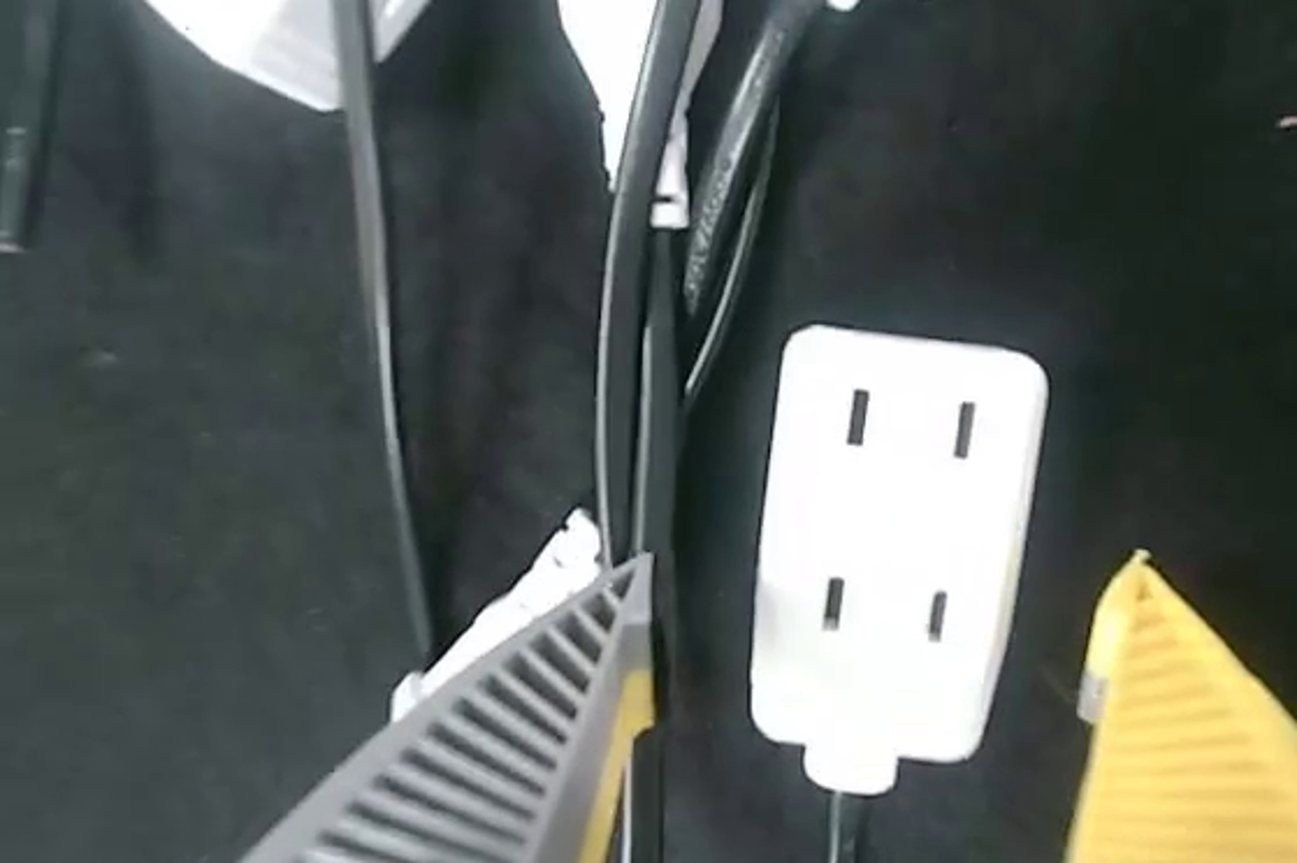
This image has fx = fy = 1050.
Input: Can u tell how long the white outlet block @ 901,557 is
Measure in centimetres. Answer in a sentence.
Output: The span of the white outlet block @ 901,557 along its longest direction is 5.6 centimeters.
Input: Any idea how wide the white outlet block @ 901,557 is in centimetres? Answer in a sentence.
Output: The real width of the white outlet block @ 901,557 is roughly 2.9 centimeters.
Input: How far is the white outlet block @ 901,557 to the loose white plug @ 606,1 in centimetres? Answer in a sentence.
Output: A string stretched from the white outlet block @ 901,557 to the loose white plug @ 606,1 would measure 7.5 centimeters.
